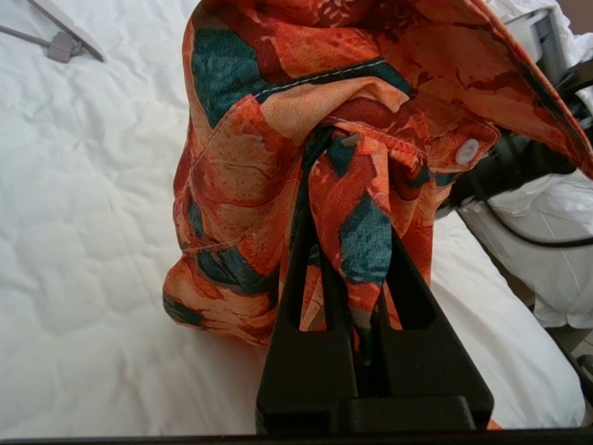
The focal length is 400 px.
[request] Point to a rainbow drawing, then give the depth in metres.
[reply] I can't see the rainbow drawing here.
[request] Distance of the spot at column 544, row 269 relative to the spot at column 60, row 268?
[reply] I get 1.169 metres.
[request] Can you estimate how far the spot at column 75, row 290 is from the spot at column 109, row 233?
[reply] Close to 0.080 metres.
